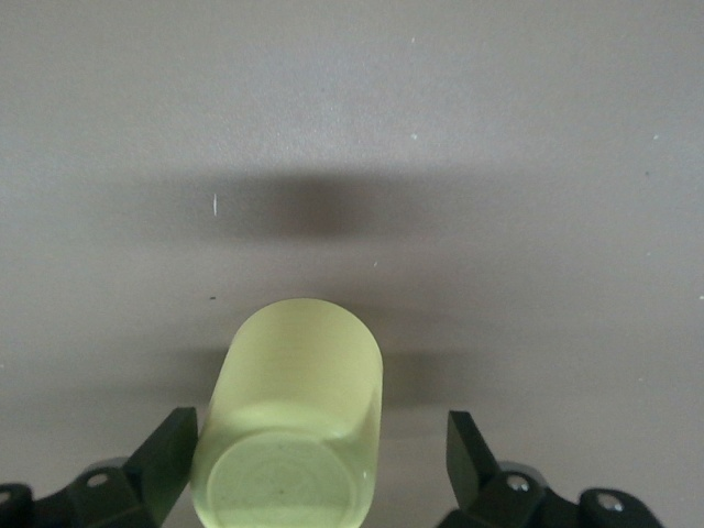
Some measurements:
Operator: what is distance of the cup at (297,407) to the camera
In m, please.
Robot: about 0.131 meters
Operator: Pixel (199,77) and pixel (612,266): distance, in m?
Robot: about 0.209 meters
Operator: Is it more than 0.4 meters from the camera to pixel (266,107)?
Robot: no
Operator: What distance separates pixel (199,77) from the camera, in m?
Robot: about 0.182 meters
